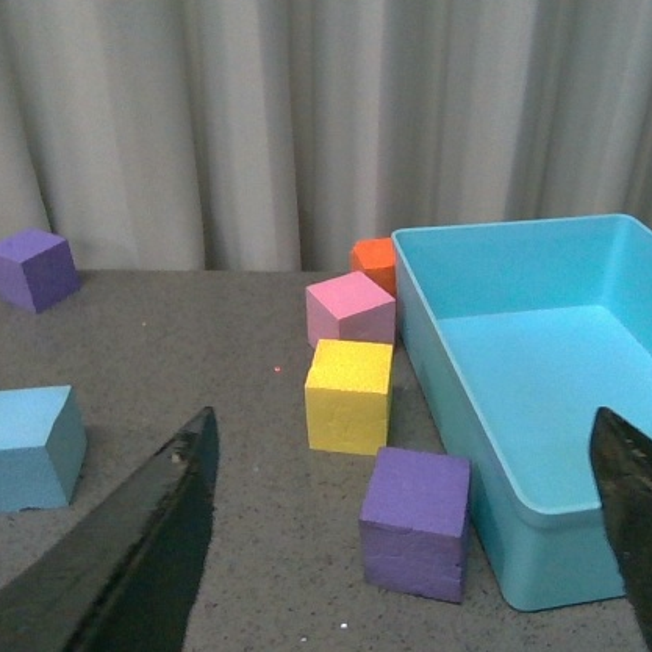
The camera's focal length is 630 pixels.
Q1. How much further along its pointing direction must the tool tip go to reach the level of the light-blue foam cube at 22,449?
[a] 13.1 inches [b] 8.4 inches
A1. b

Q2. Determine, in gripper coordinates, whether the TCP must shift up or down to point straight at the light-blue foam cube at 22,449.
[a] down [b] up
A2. a

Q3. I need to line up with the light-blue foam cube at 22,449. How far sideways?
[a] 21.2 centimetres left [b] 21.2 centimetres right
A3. a

